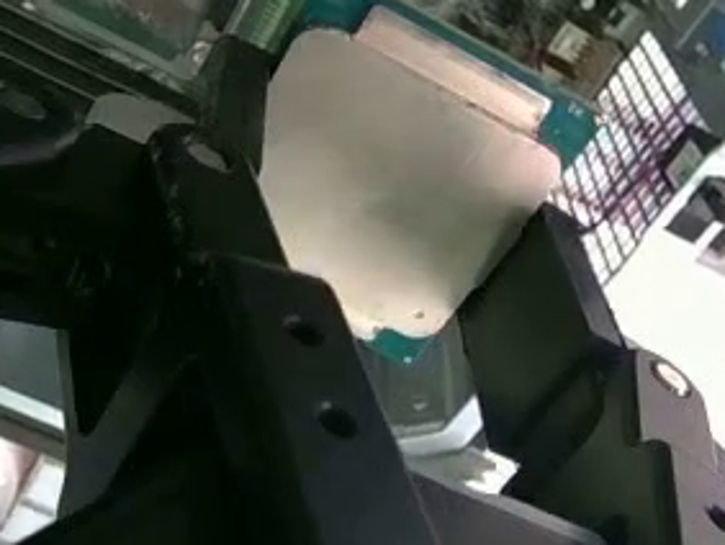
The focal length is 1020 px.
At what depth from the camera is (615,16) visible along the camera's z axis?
362 mm

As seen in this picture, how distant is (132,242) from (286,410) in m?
0.04

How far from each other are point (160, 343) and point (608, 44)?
0.31 m

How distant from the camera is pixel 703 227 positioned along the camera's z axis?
26.4 cm

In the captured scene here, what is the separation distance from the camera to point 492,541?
0.09 metres

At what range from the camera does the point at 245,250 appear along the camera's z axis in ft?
0.31

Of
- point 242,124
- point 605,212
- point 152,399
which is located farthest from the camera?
point 605,212

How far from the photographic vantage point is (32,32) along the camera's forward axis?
0.39 m

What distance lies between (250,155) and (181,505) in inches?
2.13

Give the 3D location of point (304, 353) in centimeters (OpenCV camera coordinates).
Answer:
(-0.5, 0.7, 8.3)

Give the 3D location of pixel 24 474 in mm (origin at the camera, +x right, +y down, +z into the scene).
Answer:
(-184, 110, 550)

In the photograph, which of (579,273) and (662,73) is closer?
(579,273)

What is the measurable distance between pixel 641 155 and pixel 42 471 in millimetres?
383

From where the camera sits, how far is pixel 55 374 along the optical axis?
1.046 ft

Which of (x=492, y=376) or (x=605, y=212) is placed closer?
(x=492, y=376)

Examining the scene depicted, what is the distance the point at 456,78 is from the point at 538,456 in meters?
0.05

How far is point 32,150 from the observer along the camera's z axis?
97 mm

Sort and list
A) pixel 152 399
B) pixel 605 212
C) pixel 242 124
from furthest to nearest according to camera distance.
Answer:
pixel 605 212 > pixel 242 124 > pixel 152 399

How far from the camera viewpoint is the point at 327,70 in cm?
13.3

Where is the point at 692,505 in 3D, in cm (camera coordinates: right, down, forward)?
(3.0, 2.1, 9.5)

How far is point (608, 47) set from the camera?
369mm

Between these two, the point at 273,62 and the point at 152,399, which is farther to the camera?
the point at 273,62

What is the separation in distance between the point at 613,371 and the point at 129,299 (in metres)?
0.06
